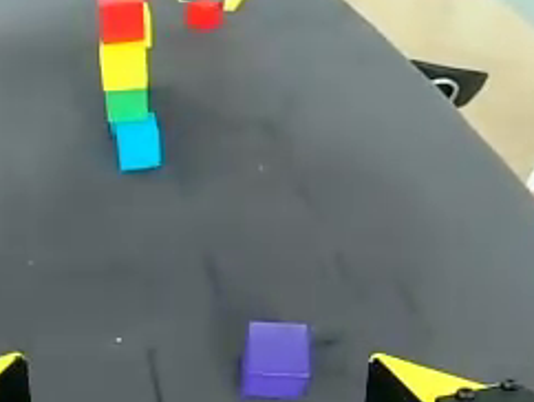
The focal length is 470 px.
width of the purple cube @ (279, 358) in scene ... 3.3 centimeters
the purple cube @ (279, 358) depth (from camera) ... 20.9 centimeters
